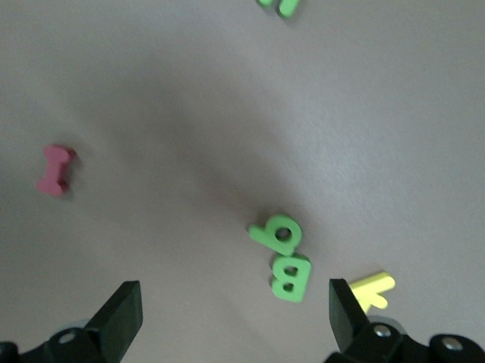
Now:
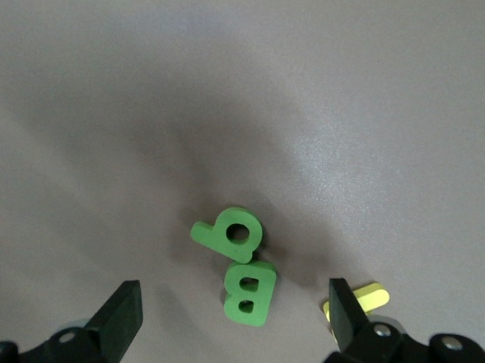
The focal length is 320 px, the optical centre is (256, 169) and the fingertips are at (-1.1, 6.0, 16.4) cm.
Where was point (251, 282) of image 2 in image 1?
[292, 270]
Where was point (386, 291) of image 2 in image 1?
[392, 278]
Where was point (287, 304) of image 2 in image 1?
[318, 286]
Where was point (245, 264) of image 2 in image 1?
[288, 256]
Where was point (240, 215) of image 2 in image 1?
[285, 221]
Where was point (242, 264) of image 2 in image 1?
[286, 256]
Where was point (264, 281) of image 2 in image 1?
[302, 270]
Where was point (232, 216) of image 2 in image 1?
[279, 221]
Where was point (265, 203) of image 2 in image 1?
[303, 212]
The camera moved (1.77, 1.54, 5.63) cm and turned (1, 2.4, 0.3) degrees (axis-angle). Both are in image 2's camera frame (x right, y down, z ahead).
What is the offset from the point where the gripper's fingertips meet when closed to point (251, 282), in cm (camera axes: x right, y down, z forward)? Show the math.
Match in image 1: (292, 270)
Lens distortion: small
Corrected for the turn = (292, 270) rotated by (-1, -2.4, -0.3) degrees = (279, 276)
Parallax in x = 279 - 251 = 28 px
Pixels from centre = 279 - 256 = 23 px
Depth = (focal length · move right - pixels from centre · move ahead) / parallax = (320 · 1.77 - 23 · 5.63) / 28 = (566.4 - 129.49) / 28 = 436.91 / 28 = 15.6 cm
Right of the camera = (x - centre x) · depth / focal length = (251 - 256) · 15.6 / 320 = -0.2 cm
Down from the camera = (y - centre y) · depth / focal length = (282 - 169) · 15.6 / 320 = 5.5 cm
Offset = (right, down, depth) - fingertips = (-0.2, 5.5, 15.6) - (-1.1, 6.0, 16.4) = (0.9, -0.5, -0.8) cm
Would the fingertips close on that exact spot? yes
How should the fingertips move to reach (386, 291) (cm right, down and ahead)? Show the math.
Match in image 1: (392, 278)
Lens distortion: small
Corrected for the turn = (392, 278) rotated by (-1, -2.4, -0.3) degrees = (378, 282)
Parallax in y = 282 - 291 = -9 px, too small to triangulate
Depth by eye ≈ 15.9 cm
Right of the camera = (x - centre x) · depth / focal length = (386 - 256) · 15.9 / 320 = 6.5 cm
Down from the camera = (y - centre y) · depth / focal length = (291 - 169) · 15.9 / 320 = 6.1 cm
Offset = (right, down, depth) - fingertips = (6.5, 6.1, 15.9) - (-1.1, 6.0, 16.4) = (7.6, 0.1, -0.5) cm
Would the fingertips close on that exact spot? no
